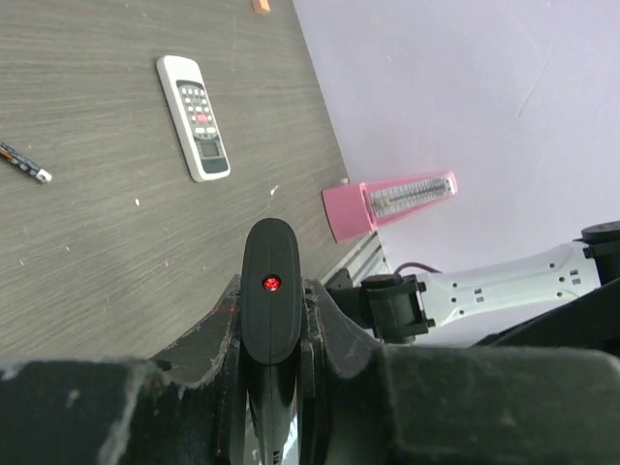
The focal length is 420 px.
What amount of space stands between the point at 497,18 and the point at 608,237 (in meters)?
0.410

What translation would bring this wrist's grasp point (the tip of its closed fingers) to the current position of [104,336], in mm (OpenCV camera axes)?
(-147, 61, 163)

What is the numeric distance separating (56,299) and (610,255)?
0.547 meters

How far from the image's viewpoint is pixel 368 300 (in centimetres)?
55.9

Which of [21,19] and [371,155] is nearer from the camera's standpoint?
[21,19]

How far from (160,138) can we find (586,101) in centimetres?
65.4

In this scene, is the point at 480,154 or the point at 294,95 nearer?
the point at 294,95

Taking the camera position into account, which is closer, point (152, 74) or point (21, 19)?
point (21, 19)

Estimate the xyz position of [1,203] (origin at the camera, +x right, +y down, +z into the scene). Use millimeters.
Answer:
(-206, -19, 266)

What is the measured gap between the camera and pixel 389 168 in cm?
82.0

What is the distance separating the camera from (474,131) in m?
0.749

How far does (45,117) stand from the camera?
0.305m

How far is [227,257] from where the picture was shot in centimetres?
45.7

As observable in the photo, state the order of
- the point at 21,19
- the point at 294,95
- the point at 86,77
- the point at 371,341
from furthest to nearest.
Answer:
the point at 294,95 → the point at 86,77 → the point at 21,19 → the point at 371,341

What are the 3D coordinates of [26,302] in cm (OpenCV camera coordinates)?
(-18.9, 4.7, 26.7)

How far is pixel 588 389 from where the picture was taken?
1.33 inches

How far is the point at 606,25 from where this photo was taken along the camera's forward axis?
25.32 inches

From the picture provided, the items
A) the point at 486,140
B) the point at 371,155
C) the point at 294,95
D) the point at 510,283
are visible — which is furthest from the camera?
the point at 371,155

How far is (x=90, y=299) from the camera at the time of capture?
0.307 metres

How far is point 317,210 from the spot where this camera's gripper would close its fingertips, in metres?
0.530

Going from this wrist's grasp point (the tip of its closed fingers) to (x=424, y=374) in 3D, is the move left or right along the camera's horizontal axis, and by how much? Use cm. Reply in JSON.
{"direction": "right", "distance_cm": 2.1}

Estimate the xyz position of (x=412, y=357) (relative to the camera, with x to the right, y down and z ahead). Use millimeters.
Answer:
(8, 10, 35)

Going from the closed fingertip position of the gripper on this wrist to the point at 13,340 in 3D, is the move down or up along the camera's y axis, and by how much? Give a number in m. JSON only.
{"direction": "down", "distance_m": 0.051}

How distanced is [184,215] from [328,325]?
346 mm

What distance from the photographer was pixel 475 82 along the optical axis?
2.385 ft

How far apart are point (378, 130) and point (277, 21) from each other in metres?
0.267

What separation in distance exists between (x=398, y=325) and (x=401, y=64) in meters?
0.479
